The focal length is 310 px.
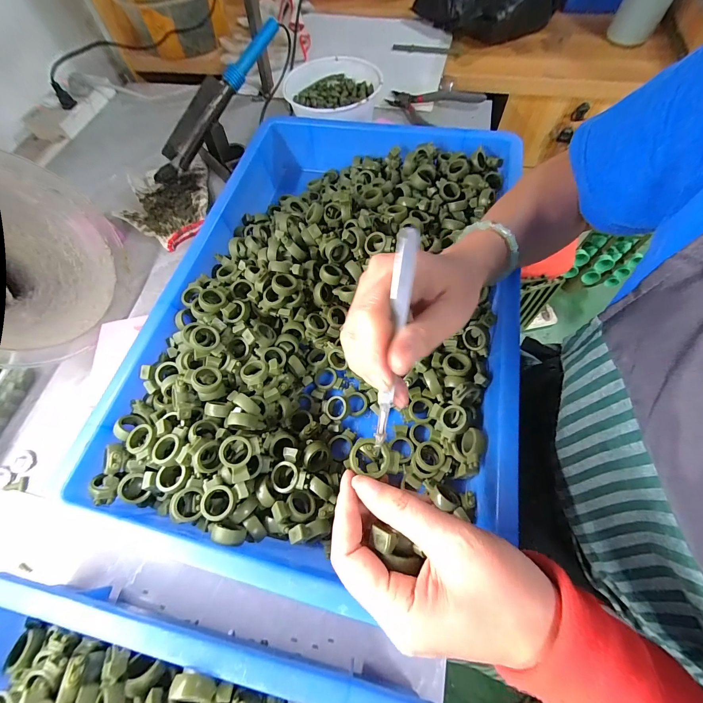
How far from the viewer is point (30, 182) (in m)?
0.350

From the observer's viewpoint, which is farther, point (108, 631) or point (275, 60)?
point (275, 60)

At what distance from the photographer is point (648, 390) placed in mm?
192

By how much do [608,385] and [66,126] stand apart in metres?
1.000

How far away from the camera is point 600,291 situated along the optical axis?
127.5 cm

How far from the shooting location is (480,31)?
2.179 ft

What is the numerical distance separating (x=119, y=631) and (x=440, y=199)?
515mm

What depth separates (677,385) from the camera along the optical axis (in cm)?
17.2

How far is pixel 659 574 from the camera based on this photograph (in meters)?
0.227

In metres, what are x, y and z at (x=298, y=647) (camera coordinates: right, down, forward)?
(-0.046, 0.253, 0.269)

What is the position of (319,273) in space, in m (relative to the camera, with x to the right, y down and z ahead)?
(-0.036, -0.089, 0.358)

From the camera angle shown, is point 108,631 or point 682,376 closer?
point 682,376

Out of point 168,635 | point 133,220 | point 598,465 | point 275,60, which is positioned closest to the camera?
point 168,635

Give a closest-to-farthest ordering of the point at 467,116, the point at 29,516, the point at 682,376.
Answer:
the point at 682,376
the point at 29,516
the point at 467,116

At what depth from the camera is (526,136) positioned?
72.4 cm

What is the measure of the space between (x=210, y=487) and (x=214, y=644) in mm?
102

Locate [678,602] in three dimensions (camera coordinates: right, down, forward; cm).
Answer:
(22.8, 17.5, 21.9)

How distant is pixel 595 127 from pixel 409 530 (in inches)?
13.81

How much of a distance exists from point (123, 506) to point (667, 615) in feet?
1.420

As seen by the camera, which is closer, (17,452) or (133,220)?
(17,452)

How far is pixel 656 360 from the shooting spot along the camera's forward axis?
7.31 inches

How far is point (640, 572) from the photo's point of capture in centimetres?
23.7

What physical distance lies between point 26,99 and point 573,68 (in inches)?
45.14
